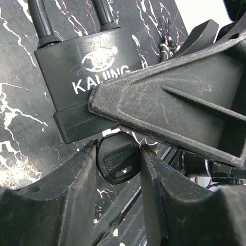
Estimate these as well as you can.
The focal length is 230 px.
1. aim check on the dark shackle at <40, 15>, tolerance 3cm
no
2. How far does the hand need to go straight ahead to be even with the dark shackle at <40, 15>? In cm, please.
about 2.8cm
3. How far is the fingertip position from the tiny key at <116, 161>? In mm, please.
about 28mm
